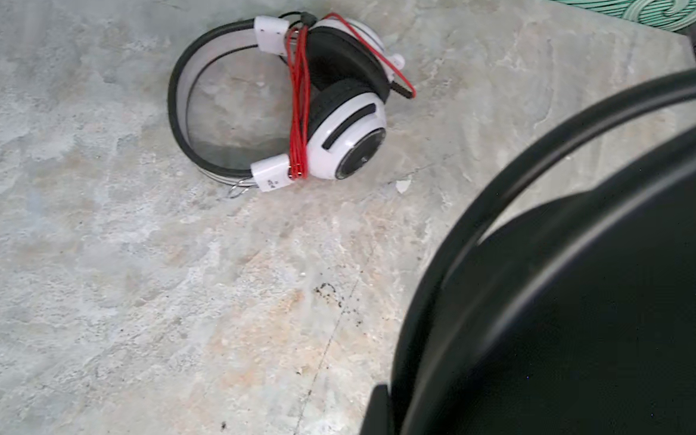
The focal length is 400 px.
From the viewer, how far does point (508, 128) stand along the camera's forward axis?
19.88 inches

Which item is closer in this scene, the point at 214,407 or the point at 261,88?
the point at 214,407

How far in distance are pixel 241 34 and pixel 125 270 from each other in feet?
0.774

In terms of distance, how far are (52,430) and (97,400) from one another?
3.2cm

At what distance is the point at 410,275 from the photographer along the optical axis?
439 mm

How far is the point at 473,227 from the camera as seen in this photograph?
0.081 m

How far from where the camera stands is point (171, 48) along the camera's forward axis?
1.436ft

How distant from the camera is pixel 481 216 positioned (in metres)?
0.080

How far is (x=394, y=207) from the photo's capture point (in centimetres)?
45.1

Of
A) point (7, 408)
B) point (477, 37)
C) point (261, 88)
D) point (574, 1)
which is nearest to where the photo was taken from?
point (7, 408)

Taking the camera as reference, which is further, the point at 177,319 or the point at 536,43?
the point at 536,43

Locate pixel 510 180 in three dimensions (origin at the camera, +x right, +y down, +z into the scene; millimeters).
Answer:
(33, -7, 78)

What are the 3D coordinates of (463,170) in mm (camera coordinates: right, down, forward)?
(144, -54, 478)

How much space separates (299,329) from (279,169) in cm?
14.6

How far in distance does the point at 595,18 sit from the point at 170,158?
64.9 centimetres

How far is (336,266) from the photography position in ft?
1.398

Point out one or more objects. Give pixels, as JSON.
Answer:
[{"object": "white headphones", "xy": [281, 105]}, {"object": "black band", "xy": [173, 101]}]

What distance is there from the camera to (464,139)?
488 millimetres
